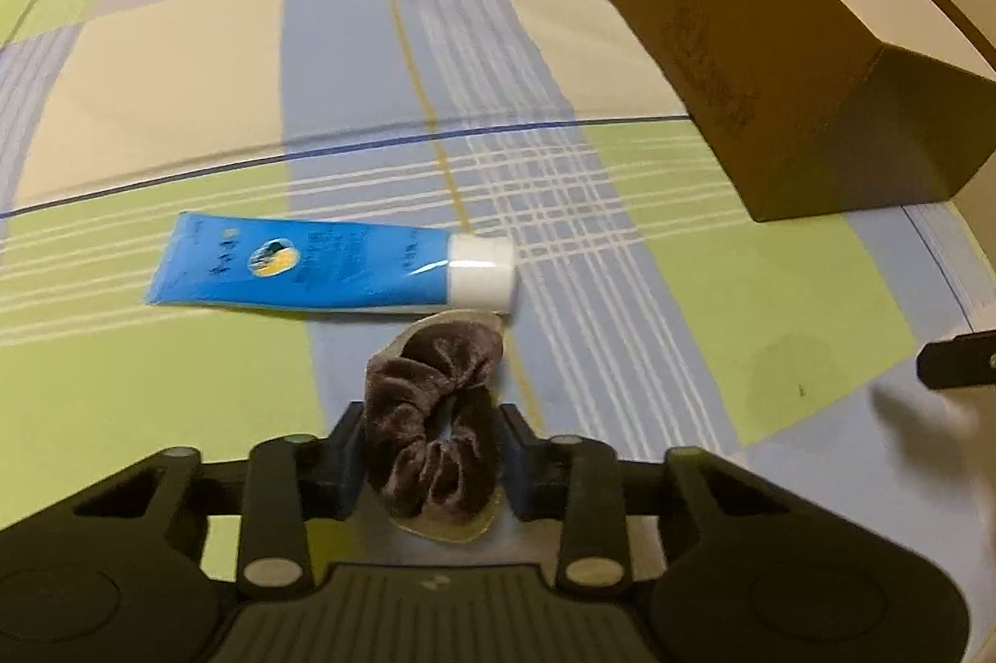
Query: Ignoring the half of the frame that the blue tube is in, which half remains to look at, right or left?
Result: right
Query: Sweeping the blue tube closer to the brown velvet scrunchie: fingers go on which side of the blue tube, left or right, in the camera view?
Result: left
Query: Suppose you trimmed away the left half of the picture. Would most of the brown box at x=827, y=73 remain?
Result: yes
